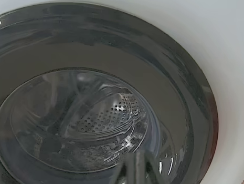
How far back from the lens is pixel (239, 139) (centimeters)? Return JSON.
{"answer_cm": 56.3}

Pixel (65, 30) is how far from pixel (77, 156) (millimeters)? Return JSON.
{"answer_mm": 304}

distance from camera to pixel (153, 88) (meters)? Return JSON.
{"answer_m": 0.456}

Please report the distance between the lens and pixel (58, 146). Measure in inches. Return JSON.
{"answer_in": 22.3}

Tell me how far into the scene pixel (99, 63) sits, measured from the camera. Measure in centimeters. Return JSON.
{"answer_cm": 42.7}

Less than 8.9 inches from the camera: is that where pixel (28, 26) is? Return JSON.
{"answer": false}

